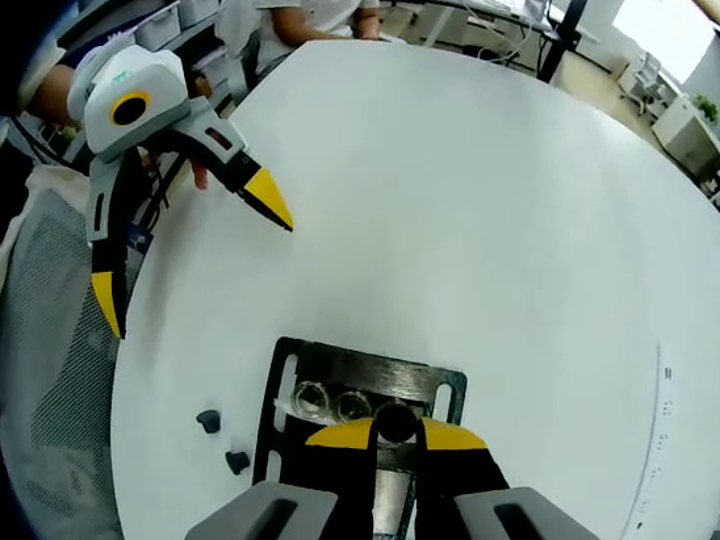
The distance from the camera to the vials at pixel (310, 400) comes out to 13.7 cm.
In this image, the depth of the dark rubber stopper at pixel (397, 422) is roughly 11.3 cm.
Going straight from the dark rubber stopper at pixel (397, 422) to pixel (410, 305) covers 10.3 cm.
